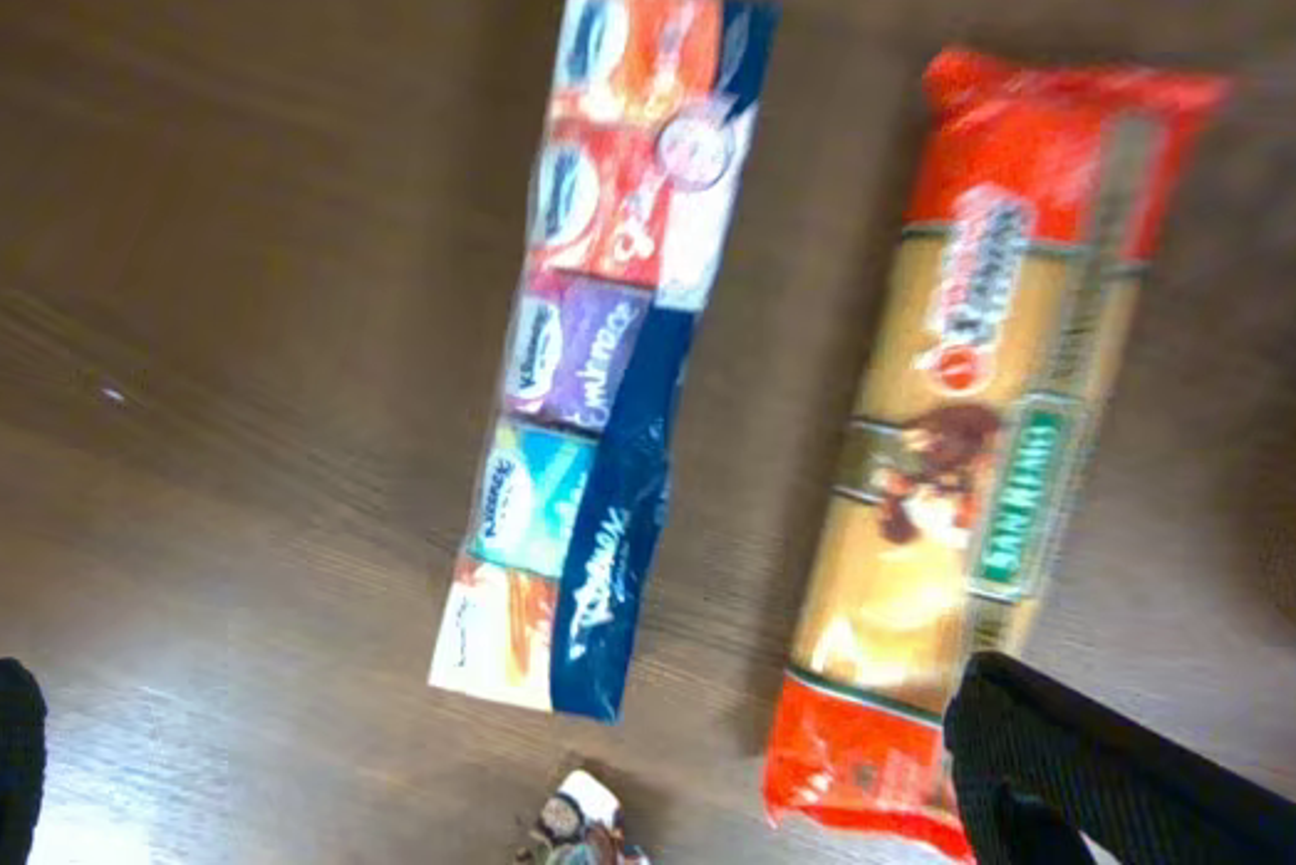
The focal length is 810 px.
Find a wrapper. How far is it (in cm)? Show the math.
Location: (662, 48)
Endpoints: (513, 324), (685, 359)
Apparent span = sqrt((685 - 513)**2 + (359 - 324)**2) = 176 px
Real span ~ 6.3 cm
Distance = focal length * real span / apparent span = 810 * 6.3 / 176 = 29.0 cm
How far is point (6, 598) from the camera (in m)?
0.375
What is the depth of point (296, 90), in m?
0.344
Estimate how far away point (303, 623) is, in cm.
36.1
